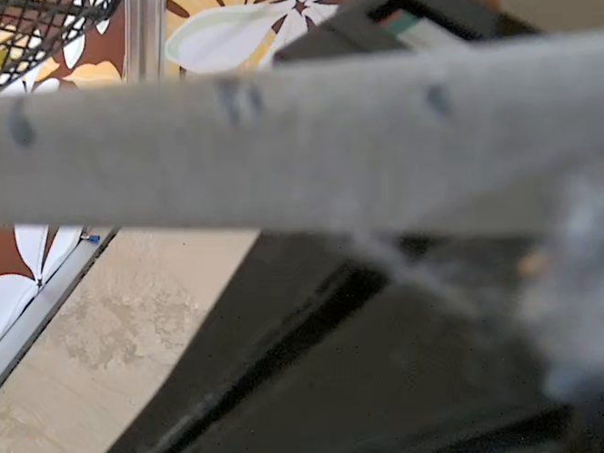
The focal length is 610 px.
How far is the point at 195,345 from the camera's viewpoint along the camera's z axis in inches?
3.60

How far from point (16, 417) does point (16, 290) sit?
13.4 cm

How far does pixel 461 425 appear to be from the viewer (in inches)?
2.84

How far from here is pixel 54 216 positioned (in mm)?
58

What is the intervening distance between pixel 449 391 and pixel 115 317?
0.468 metres

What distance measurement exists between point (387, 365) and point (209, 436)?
0.083ft

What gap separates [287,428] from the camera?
79mm

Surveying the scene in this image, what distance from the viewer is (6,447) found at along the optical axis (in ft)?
1.236

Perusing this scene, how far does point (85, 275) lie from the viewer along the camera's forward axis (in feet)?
1.825

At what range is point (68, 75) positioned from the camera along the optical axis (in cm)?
52.8

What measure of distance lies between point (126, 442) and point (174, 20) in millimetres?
626

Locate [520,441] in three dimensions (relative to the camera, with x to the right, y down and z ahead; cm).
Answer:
(2.3, 2.3, 7.6)

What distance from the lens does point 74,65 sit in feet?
1.752

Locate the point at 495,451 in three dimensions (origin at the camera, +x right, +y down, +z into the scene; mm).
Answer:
(20, 24, 76)

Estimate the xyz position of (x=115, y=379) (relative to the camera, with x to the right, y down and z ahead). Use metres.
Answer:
(-0.144, 0.111, 0.448)

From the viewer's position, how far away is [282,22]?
64.3cm
